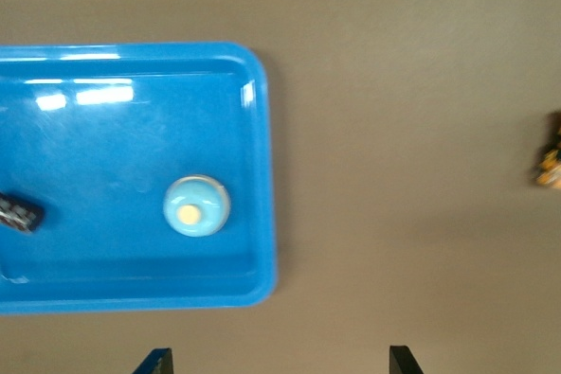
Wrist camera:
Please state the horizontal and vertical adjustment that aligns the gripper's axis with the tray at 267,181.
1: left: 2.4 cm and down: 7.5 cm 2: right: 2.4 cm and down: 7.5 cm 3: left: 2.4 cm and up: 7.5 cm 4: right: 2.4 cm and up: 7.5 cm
3
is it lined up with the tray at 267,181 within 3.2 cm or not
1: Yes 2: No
2
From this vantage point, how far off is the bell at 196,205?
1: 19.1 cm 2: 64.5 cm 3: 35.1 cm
3
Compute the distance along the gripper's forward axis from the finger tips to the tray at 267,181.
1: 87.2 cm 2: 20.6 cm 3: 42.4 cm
2
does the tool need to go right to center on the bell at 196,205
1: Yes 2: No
2
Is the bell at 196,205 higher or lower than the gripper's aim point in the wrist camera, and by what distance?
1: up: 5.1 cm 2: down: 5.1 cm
1
